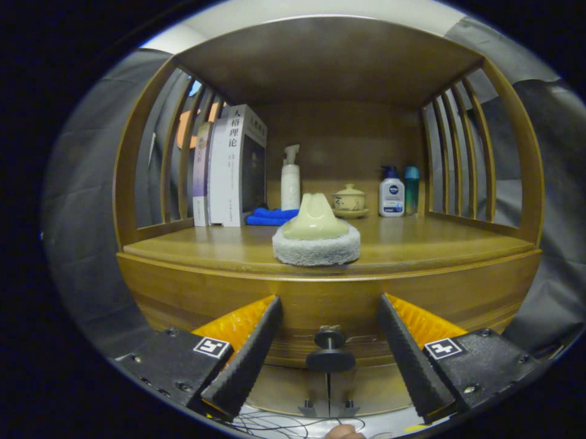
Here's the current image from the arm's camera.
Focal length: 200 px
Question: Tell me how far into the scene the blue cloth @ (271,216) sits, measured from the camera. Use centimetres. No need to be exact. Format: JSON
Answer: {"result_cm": 35}

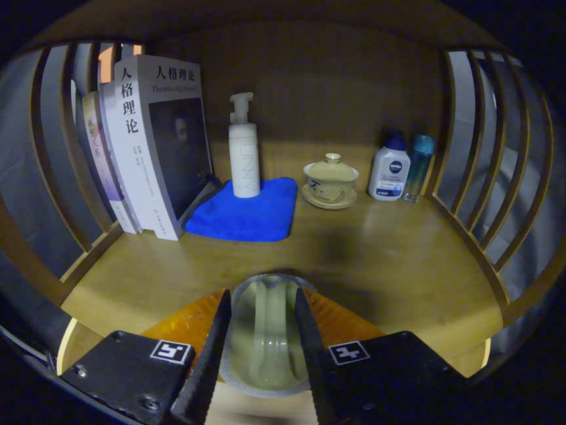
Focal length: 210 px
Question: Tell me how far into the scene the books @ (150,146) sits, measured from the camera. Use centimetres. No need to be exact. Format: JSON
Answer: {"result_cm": 18}

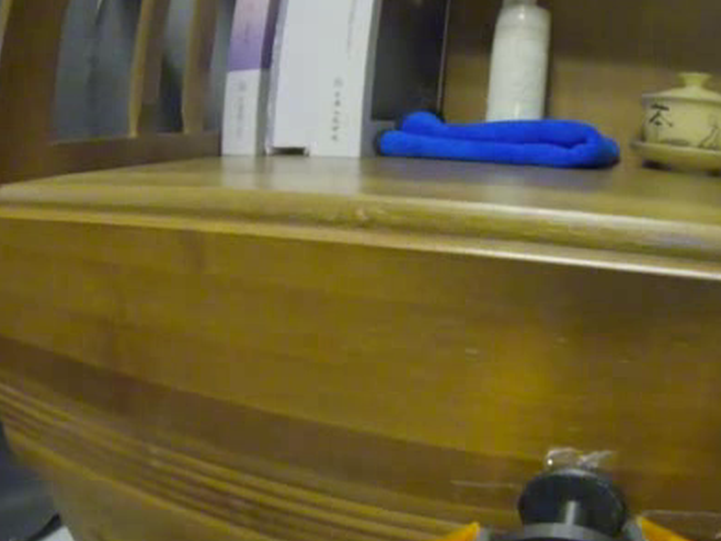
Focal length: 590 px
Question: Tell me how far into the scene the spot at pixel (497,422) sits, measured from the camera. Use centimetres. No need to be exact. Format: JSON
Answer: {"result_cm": 14}

